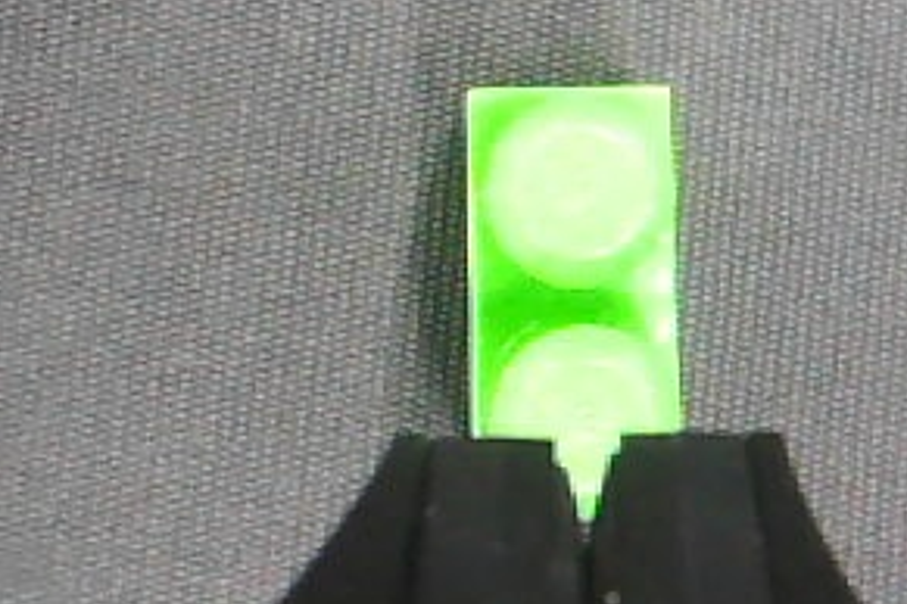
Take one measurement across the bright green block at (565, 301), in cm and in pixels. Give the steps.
Real span ≈ 2.8 cm
Edge pixels: (472, 303), (675, 299)
Span in the image = sqrt((675 - 472)^2 + (303 - 299)^2) = 203 px
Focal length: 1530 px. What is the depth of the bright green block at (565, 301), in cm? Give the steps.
Depth = focal length * real span / span in the image = 1530 * 2.8 / 203 = 21.1 cm
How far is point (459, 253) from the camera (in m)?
0.248
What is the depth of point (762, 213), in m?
0.253
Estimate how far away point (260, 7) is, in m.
0.250
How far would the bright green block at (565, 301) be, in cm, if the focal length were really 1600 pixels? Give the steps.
Depth = focal length * real span / span in the image = 1600 * 2.8 / 203 = 22.1 cm
